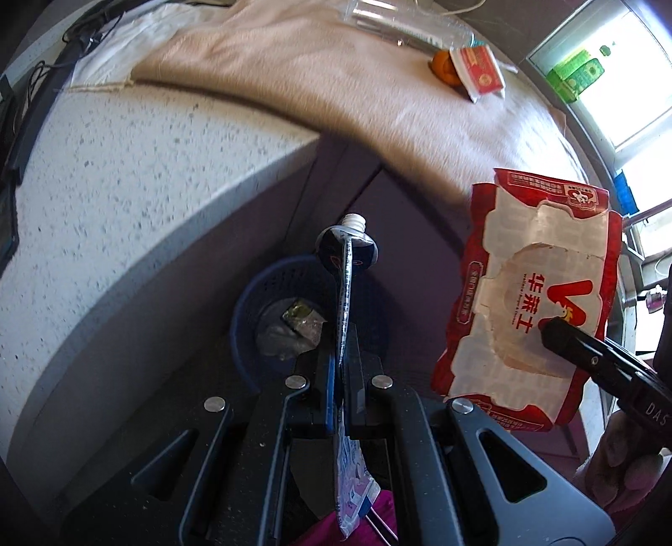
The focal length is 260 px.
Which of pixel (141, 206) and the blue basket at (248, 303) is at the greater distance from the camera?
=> blue basket at (248, 303)
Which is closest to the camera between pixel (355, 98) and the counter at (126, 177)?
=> counter at (126, 177)
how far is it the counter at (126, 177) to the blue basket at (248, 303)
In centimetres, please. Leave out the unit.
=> 27.8
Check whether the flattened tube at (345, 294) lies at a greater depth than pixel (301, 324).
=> no
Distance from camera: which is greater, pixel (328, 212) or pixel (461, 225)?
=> pixel (328, 212)
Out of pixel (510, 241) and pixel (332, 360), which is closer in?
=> pixel (332, 360)
